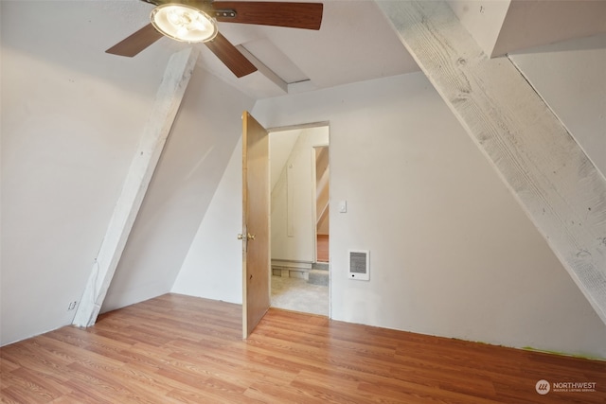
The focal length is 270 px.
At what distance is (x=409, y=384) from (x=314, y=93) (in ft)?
8.48

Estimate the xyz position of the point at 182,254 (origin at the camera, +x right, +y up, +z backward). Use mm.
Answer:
(-1547, -679, -3445)

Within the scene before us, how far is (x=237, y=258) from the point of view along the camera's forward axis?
3.17 m

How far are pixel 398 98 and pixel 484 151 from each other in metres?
1.60

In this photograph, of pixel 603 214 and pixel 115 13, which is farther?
pixel 115 13

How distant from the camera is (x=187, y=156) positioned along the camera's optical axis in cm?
274

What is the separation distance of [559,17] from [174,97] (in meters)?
2.29

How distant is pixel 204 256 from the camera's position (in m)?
3.38

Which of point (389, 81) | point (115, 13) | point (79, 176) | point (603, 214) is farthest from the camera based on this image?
point (389, 81)

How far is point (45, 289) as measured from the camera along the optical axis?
2.28m

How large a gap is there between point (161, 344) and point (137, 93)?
6.74ft

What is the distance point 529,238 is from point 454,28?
1813 mm

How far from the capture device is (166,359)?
2.02 meters

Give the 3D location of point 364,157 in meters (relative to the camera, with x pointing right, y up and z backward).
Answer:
(0.58, 0.43, -2.57)

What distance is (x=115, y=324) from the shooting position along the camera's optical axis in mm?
2598

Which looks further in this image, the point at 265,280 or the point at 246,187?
the point at 265,280

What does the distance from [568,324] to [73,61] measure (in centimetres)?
393

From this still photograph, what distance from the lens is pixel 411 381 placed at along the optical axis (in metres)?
1.73

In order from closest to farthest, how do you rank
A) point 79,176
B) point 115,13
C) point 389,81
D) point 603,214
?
point 603,214
point 115,13
point 79,176
point 389,81

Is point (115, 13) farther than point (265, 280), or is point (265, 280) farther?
point (265, 280)

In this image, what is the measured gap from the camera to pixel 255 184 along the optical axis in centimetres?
260

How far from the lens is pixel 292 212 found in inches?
169

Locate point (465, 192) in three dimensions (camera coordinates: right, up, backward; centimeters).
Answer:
(136, 8, -225)
